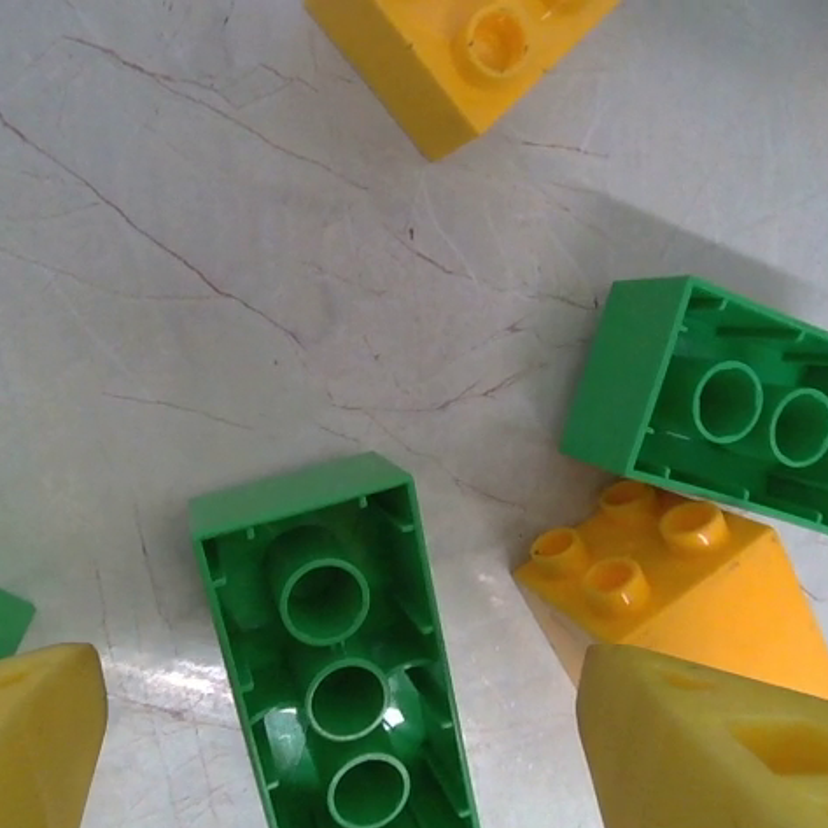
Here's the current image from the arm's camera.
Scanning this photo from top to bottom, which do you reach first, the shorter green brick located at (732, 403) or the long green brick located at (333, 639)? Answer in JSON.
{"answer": "the shorter green brick"}
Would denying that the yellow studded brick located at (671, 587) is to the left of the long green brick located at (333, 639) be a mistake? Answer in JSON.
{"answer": "no"}
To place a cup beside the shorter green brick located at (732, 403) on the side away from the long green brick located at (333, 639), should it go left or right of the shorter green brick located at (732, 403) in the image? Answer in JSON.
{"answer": "right"}
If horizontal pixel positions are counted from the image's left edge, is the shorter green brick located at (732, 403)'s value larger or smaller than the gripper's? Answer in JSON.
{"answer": "larger"}
